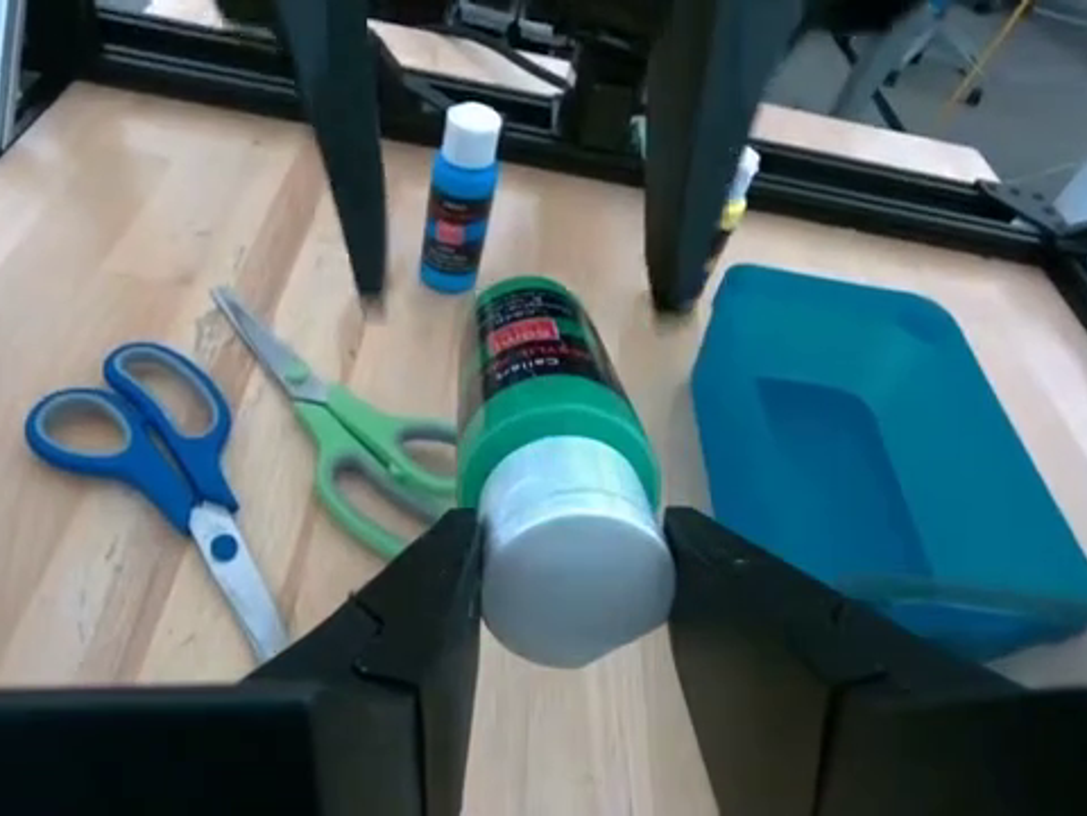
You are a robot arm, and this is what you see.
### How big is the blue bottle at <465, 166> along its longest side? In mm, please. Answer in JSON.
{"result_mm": 100}

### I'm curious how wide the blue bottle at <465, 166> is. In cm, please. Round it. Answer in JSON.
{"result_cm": 3}

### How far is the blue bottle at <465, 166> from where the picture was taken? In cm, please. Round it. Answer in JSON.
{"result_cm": 36}

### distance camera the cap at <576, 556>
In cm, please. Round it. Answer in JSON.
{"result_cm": 10}

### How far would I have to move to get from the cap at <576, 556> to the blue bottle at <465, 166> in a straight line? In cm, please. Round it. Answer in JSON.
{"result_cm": 30}

